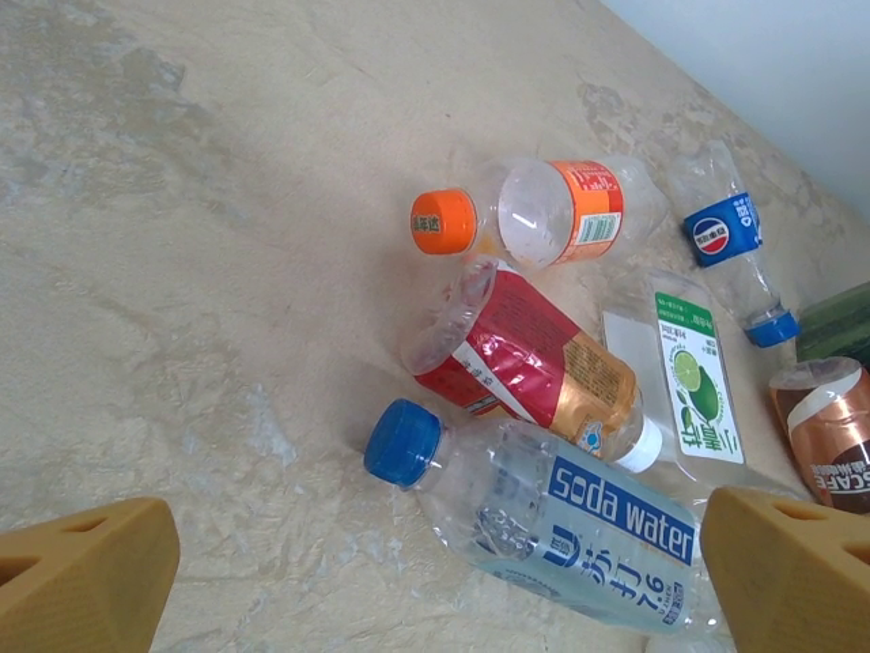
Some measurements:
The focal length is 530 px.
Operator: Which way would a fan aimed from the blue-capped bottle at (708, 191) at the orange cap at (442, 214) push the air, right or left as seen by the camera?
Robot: Left
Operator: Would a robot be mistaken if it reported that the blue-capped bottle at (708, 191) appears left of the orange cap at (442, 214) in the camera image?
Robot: Yes
